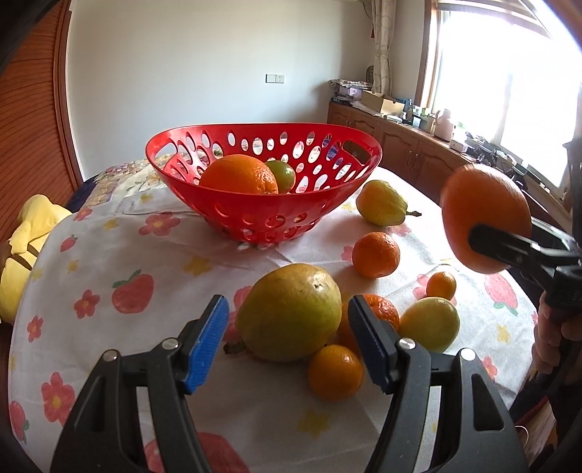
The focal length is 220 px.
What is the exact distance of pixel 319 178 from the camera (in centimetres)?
30.2

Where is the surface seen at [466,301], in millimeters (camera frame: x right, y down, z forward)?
(199, 67, 186)

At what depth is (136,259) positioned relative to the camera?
7.80 inches

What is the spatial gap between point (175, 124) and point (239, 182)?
191.8cm

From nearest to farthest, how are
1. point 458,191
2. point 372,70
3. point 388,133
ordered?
point 458,191
point 388,133
point 372,70

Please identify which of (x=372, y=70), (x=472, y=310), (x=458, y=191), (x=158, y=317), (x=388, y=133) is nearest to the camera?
(x=458, y=191)

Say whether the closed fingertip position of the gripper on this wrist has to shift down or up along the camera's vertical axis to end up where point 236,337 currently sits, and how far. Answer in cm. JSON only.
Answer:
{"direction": "down", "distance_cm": 3.7}

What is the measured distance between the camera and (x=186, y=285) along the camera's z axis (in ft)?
0.607

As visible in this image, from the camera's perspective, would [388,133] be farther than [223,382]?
Yes

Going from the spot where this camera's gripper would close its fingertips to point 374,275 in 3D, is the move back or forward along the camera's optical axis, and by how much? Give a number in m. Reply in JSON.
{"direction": "forward", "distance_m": 0.061}

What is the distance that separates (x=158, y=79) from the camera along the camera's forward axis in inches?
48.32

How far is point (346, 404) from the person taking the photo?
4.67 inches

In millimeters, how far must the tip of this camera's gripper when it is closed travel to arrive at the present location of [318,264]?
93

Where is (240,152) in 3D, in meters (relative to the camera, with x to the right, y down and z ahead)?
(-0.072, -0.132, 0.308)

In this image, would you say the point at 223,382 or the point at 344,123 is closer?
the point at 223,382

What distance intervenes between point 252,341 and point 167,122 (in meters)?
2.045

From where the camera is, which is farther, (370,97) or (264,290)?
(370,97)

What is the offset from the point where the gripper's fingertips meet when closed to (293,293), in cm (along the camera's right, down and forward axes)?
(0.3, -0.6, -0.8)

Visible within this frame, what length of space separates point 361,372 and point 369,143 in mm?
228

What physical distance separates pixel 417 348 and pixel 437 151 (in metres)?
1.422

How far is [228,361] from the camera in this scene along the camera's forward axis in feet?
0.453

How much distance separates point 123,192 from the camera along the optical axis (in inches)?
30.26

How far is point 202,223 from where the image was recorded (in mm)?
253

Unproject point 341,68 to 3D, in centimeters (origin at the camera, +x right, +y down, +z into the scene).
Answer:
(51.5, -172.2, 168.3)

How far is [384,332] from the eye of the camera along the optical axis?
0.080 metres

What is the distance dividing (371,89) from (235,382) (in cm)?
225.8

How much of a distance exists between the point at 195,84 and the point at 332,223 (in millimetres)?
1898
